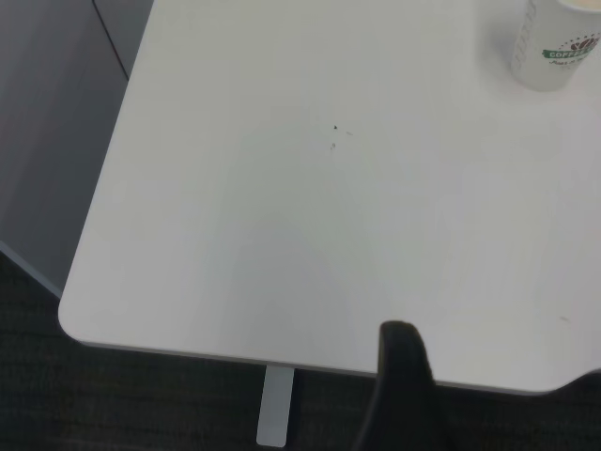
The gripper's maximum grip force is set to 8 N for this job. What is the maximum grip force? The maximum grip force is 8 N.
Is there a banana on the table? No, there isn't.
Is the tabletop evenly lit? The tabletop is lit fairly evenly, with only soft shading.
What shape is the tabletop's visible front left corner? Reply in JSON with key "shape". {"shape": "rounded"}
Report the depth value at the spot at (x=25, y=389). 1348 millimeters.
